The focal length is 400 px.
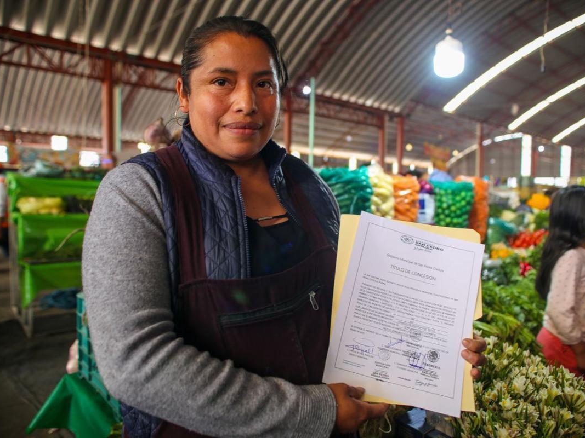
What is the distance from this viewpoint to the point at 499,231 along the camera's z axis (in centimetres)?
474

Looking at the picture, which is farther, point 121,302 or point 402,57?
point 402,57

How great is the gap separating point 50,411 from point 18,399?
1.09 metres

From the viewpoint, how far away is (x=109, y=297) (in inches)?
29.9

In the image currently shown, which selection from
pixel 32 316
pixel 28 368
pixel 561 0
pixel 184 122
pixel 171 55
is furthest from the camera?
pixel 171 55

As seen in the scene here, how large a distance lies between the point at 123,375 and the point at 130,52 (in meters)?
10.7

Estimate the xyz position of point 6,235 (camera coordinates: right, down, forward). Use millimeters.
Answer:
(-3935, 231, 5638)

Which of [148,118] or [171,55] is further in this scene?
[148,118]

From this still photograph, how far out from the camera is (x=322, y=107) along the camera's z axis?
47.7 ft

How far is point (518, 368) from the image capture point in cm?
134

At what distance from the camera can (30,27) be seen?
8783 millimetres

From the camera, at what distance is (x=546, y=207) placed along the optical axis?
20.3ft

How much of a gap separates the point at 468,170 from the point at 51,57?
24405 millimetres

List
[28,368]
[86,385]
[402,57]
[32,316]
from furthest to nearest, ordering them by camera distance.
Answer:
[402,57] > [32,316] > [28,368] > [86,385]

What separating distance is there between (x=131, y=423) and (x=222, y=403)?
0.29 metres

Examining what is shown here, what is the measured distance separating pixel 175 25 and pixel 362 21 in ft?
16.0

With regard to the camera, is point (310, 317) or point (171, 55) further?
point (171, 55)

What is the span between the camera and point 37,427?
7.64ft

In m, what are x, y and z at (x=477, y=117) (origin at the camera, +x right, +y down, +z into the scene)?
(1.47, -0.81, 3.14)

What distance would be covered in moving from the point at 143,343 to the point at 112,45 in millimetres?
10554

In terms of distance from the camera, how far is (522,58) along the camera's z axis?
210 centimetres

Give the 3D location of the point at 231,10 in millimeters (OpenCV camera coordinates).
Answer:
(-1342, -4633, 8898)

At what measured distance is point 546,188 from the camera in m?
5.56
